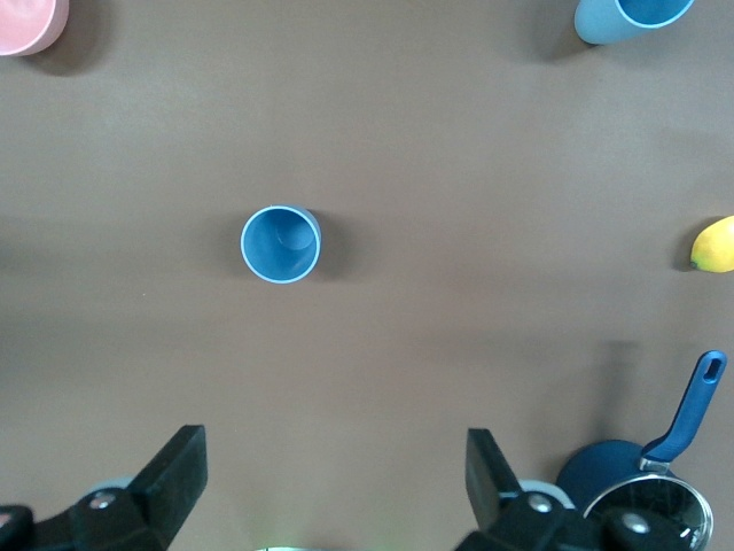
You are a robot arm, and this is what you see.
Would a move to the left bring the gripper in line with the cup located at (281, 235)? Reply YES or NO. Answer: YES.
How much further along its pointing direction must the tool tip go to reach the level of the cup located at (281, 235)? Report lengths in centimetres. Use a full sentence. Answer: Only counting the approach direction, the cup located at (281, 235) is forward of the fingertip plane by 38.9 centimetres.
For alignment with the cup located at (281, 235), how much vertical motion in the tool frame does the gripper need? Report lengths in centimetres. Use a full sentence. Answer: In the gripper's frame, the cup located at (281, 235) sits relative to its pointing line, up or down, at 6.6 centimetres up.
